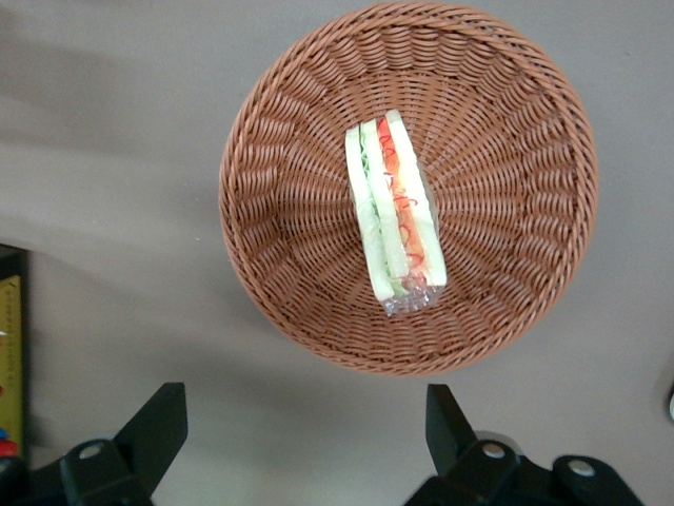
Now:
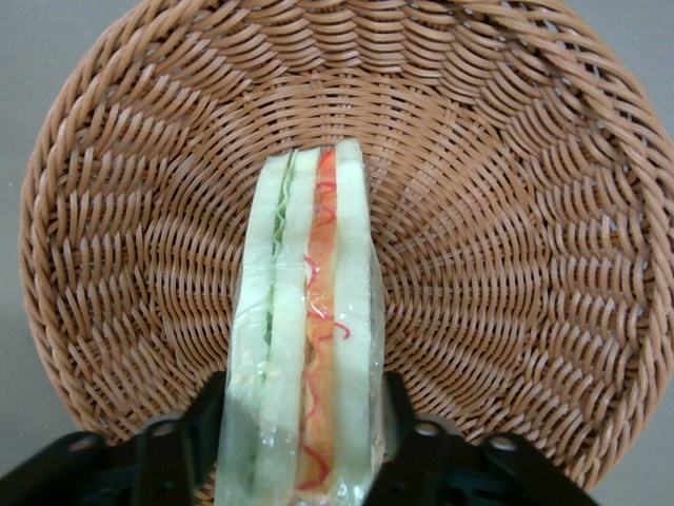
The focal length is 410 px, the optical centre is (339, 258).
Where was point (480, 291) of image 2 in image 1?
[483, 184]
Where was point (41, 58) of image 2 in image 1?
[197, 103]
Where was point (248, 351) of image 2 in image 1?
[368, 222]
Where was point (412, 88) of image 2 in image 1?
[419, 73]
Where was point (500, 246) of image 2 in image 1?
[489, 154]
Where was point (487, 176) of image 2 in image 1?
[473, 115]
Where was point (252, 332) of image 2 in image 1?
[367, 213]
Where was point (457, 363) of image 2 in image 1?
[478, 233]
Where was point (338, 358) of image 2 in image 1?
[415, 214]
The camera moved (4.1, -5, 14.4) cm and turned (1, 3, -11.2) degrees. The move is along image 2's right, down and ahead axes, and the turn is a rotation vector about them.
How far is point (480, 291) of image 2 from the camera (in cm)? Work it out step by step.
Match in image 1: (483, 184)
Lens distortion: small
Without the rotation = (483, 184) rotated by (-1, -3, 11.2) degrees = (470, 219)
Disparity in y = 219 - 291 = -72 px
Pixels from centre = 219 - 258 = -39 px
Depth = (focal length * move down - pixels from centre * move ahead) / disparity = (410 * (-5) - (-39) * 14.4) / (-72) = (-2050 - (-561.6)) / (-72) = -1488.4 / (-72) = 20.7 cm
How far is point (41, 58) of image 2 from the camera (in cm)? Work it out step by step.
Match in image 1: (197, 103)
Lens distortion: small
Without the rotation = (197, 103) rotated by (-1, -3, 11.2) degrees = (207, 82)
Disparity in x = 207 - 41 = 166 px
Pixels from centre = 207 - 339 = -132 px
Depth = (focal length * move right - pixels from centre * move ahead) / disparity = (410 * 4.1 - (-132) * 14.4) / 166 = (1681 - (-1900.8)) / 166 = 3581.8 / 166 = 21.6 cm
